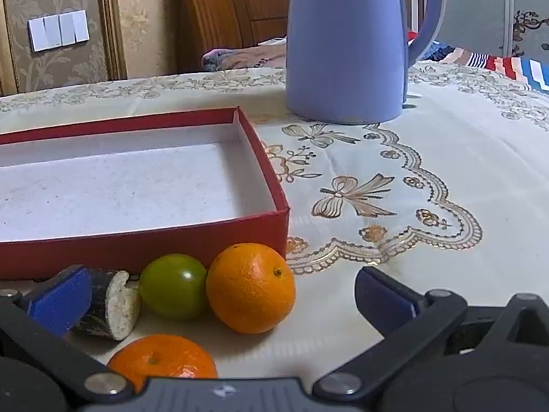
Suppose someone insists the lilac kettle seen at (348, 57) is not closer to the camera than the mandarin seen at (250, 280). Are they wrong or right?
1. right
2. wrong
1
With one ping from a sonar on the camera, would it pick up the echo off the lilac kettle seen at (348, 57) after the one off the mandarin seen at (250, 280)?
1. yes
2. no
1
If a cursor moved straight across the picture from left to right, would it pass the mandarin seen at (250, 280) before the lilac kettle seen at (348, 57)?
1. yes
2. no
1
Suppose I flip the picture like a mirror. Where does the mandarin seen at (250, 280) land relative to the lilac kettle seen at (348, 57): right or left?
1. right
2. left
1
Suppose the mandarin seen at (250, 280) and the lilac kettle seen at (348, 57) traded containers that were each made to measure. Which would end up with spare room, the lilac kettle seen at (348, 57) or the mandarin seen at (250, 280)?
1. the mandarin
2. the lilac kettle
1
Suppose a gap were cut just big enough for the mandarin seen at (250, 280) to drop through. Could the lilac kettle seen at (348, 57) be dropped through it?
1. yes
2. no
2
